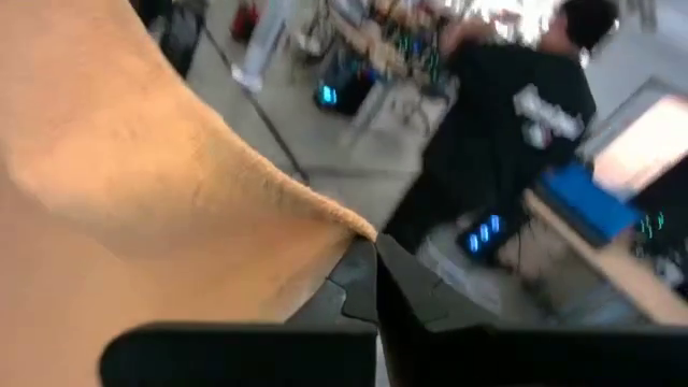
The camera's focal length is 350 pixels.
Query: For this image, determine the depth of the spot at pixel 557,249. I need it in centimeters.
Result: 282.7 cm
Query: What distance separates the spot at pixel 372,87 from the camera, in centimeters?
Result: 337.3 cm
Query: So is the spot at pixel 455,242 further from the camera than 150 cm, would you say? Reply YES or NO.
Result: YES
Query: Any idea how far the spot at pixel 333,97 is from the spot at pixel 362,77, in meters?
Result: 0.330 m
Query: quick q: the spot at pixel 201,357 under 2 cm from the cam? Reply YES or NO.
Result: NO
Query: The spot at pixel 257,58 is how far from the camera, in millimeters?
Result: 2844 mm
